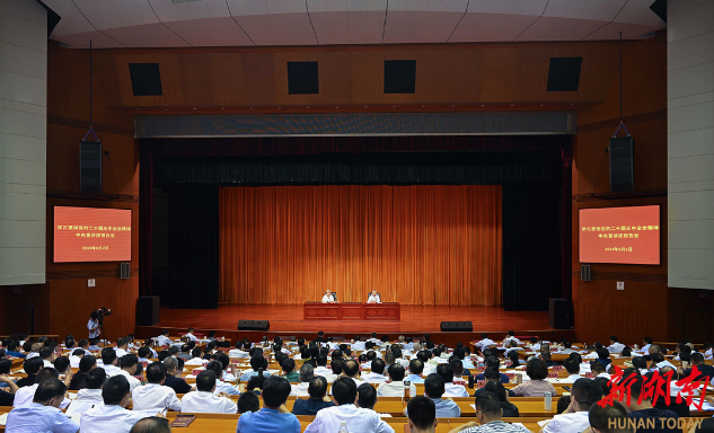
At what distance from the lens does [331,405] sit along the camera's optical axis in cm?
394

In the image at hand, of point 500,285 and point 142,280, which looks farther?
point 500,285

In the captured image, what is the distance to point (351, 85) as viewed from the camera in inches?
433

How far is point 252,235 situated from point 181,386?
485 inches

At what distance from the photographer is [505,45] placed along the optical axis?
10.4 meters

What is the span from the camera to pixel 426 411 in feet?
9.23

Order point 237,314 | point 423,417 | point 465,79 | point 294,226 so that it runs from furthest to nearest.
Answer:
point 294,226
point 237,314
point 465,79
point 423,417

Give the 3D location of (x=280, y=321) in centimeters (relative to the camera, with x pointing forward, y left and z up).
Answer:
(1282, 186, -255)

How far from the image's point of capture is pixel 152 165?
13.4 meters

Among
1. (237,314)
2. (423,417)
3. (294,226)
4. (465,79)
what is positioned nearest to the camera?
(423,417)

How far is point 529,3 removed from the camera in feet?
29.4

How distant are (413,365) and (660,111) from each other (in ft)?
26.1

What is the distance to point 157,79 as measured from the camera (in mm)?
11164

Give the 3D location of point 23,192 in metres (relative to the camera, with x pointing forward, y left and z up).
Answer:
(9.62, 6.07, 0.44)

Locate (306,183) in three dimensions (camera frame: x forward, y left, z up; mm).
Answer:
(13945, 1336, 876)

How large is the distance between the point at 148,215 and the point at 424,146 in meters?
6.87

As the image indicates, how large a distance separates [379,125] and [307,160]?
248 cm

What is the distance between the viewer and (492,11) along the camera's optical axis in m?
9.10

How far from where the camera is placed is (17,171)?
955cm

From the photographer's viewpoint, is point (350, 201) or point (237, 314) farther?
point (350, 201)

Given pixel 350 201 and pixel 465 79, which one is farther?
pixel 350 201

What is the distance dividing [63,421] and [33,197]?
7.83m

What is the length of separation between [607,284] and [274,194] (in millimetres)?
10156
